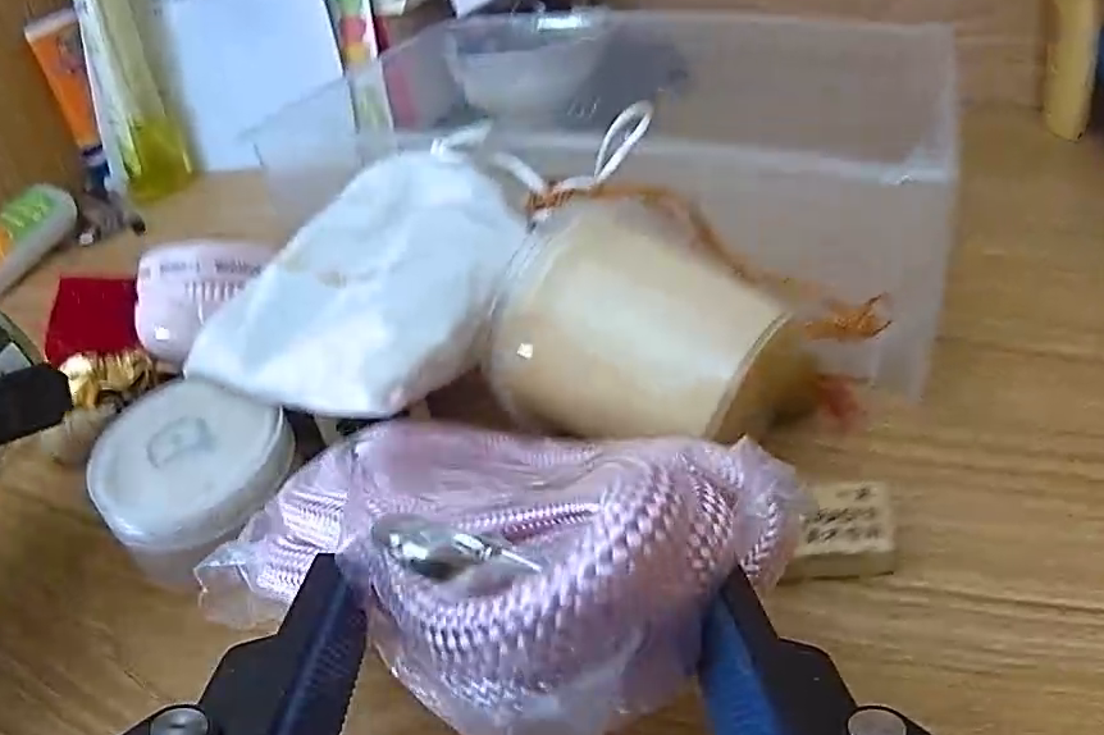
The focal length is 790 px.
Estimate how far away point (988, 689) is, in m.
0.15
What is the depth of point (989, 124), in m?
0.38
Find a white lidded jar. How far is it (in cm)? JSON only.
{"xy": [188, 460], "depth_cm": 21.1}
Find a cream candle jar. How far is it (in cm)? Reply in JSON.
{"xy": [637, 325], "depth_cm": 18.6}
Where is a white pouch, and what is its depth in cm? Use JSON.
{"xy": [381, 287], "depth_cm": 20.7}
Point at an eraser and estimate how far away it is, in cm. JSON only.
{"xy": [842, 537], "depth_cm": 17.8}
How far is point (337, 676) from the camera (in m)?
0.10
